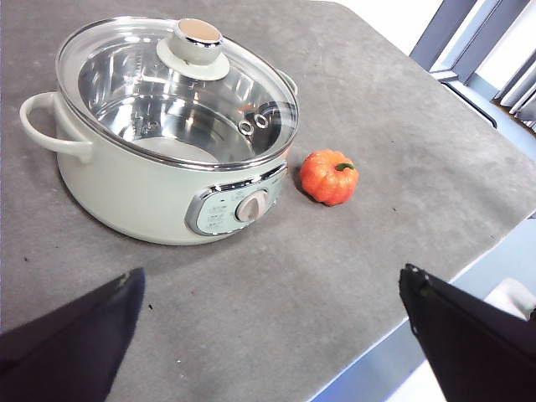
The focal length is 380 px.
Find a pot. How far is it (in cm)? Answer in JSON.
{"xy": [151, 177], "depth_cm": 32.4}
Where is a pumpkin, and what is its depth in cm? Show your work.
Location: (328, 177)
Edges: (305, 159), (352, 194)
Size in the image = √((352 − 305)² + (194 − 159)²) = 59 px
Real size ≈ 8.2 cm
Depth = focal length × real size / size in the image = 380 × 8.2 / 59 = 52.8 cm
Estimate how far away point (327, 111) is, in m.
0.717
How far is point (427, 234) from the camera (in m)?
0.578
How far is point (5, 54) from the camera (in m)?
0.534
